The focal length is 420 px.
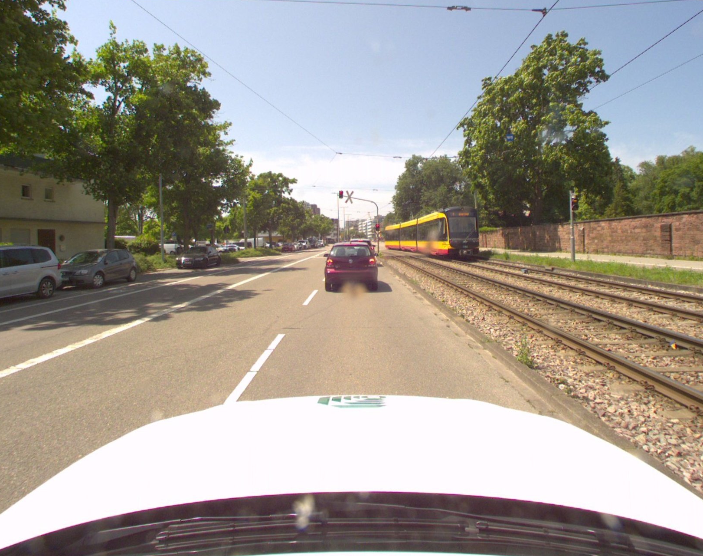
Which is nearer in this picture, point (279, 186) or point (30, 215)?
point (30, 215)

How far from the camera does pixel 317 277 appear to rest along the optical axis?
17502mm

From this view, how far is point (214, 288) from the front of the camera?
14.0 meters

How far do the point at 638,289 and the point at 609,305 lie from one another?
9.64 feet

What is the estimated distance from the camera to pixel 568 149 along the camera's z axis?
29.8 metres

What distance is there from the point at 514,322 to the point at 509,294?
4193 mm

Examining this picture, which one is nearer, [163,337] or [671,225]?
[163,337]

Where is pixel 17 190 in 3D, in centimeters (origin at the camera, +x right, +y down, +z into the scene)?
(-2009, -518, 2461)

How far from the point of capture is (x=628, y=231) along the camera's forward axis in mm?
22361

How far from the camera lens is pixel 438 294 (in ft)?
38.1

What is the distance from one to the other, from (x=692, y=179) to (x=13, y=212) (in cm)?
9451

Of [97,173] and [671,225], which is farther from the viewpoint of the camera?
[97,173]

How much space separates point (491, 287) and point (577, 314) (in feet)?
15.7

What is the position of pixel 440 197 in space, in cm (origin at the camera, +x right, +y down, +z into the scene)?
(1630, -1480, 7687)

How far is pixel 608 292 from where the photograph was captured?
1043 cm

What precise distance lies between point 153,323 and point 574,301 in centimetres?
919

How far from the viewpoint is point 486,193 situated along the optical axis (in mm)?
37795

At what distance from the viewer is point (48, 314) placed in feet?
32.9

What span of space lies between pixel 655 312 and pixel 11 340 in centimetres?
1178

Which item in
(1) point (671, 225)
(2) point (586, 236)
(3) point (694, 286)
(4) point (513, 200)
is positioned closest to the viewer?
(3) point (694, 286)

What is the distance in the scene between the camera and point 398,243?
51498mm

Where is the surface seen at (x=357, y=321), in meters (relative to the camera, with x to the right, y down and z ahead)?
(0.10, 0.76, 7.80)

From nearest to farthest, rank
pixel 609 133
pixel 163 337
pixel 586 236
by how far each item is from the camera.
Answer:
pixel 163 337 → pixel 586 236 → pixel 609 133
